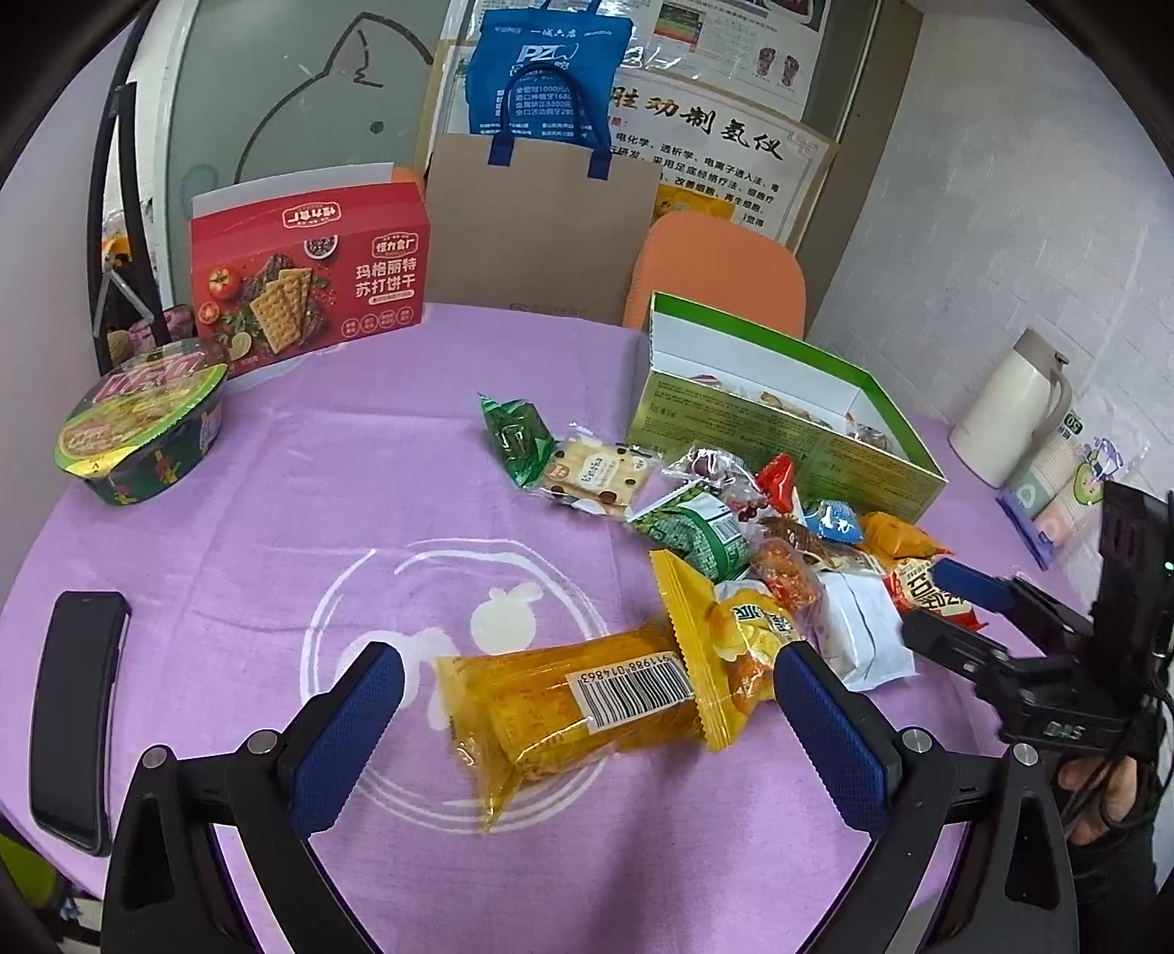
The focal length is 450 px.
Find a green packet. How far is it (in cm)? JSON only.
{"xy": [690, 521], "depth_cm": 23.9}
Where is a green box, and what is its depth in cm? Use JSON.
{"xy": [695, 343], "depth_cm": 46.8}
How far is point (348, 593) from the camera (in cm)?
20.0
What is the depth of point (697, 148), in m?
0.776
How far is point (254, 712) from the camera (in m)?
0.144
